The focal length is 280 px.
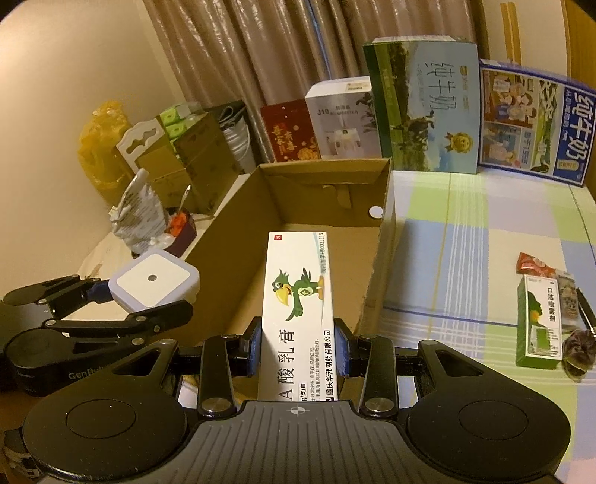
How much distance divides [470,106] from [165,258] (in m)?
0.524

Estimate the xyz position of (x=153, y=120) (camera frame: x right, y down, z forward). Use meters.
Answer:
(-0.814, -0.772, 1.279)

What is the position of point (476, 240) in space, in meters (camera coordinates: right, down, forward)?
(0.278, -0.027, 0.371)

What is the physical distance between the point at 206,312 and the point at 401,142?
462 millimetres

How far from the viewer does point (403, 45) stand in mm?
337

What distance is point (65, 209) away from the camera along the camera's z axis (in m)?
1.129

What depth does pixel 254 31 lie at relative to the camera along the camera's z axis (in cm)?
111.2

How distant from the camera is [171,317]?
6.91 inches

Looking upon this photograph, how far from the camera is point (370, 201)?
41.1 centimetres

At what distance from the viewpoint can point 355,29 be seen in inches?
38.63

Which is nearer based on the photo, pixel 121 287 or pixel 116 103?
pixel 121 287

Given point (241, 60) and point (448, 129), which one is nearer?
point (448, 129)

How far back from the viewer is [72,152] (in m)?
1.082

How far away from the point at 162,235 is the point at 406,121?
0.976m

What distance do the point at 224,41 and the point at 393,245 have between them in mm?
1534

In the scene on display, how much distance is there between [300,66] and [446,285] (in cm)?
138.7

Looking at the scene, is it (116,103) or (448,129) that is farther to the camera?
(116,103)

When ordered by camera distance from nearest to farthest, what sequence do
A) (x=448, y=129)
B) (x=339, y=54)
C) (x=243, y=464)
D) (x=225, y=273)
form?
(x=243, y=464) → (x=225, y=273) → (x=448, y=129) → (x=339, y=54)

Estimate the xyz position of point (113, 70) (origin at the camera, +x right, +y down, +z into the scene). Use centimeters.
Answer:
(-114.3, -115.4, 114.0)

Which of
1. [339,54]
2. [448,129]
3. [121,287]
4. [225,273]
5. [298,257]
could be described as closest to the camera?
[298,257]

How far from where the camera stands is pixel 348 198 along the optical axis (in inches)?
16.48

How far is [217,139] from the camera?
1282 millimetres

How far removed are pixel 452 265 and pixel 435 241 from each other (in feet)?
0.171
